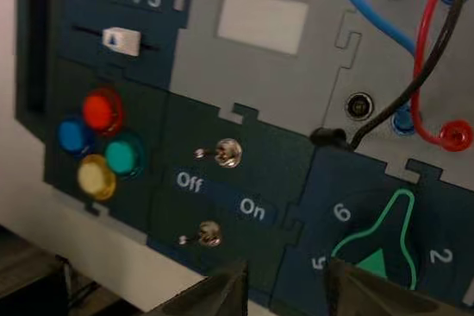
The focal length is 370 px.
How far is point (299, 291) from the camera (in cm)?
21.5
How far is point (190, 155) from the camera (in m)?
0.227
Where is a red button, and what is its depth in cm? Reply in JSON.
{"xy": [102, 103], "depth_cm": 23.8}
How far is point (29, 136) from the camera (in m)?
0.416
